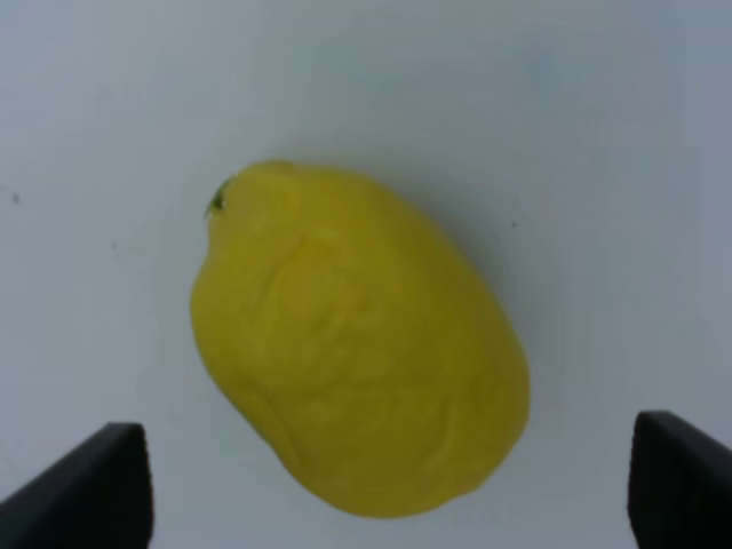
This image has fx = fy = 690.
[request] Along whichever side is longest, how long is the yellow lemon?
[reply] 9.4 cm
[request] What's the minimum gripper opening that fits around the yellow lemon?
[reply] 6.5 cm
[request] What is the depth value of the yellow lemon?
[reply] 14.4 cm
